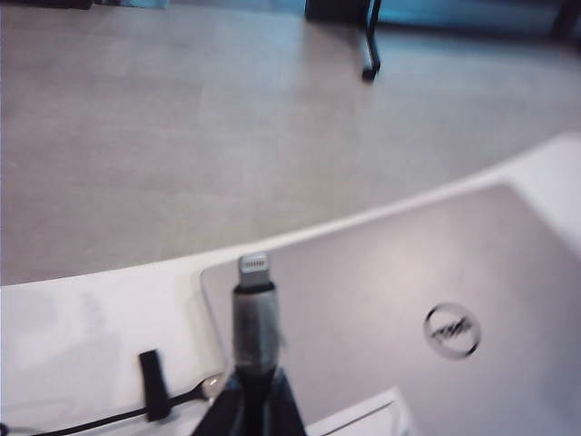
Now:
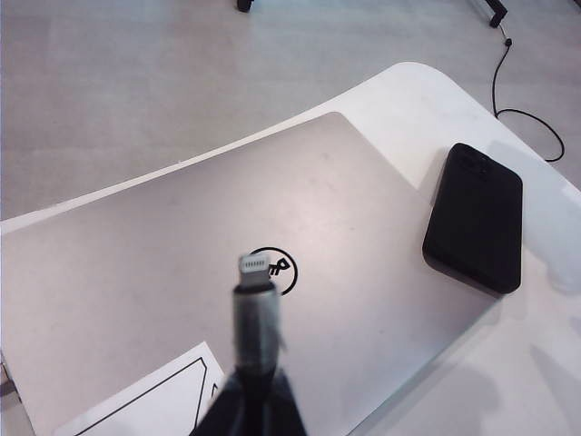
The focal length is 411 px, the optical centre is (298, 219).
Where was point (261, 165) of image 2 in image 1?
[436, 229]
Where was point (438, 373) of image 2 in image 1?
out of view
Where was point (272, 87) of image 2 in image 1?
[390, 151]
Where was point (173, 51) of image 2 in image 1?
[302, 114]
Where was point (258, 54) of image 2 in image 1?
[378, 119]
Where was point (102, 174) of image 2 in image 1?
[231, 220]
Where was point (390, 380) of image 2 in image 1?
out of view
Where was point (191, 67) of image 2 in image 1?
[316, 129]
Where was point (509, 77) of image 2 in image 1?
out of view
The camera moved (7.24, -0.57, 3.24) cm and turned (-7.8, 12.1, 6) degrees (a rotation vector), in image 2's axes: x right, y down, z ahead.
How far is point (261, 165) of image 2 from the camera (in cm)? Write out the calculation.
In image 1: (436, 229)
Lens distortion: small
With the camera's turn undone = (436, 229) rotated by (7.8, -12.1, -6) degrees = (343, 164)
Disparity in x = 343 - 261 = 82 px
Pixels from centre = 343 - 298 = 45 px
Depth = (focal length * move right - pixels from centre * move ahead) / disparity = (411 * 7.24 - 45 * 3.24) / 82 = (2975.64 - 145.8) / 82 = 2829.84 / 82 = 34.5 cm
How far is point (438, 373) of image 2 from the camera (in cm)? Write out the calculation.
In image 1: out of view, so can't triangulate
Depth by eye: about 29.8 cm
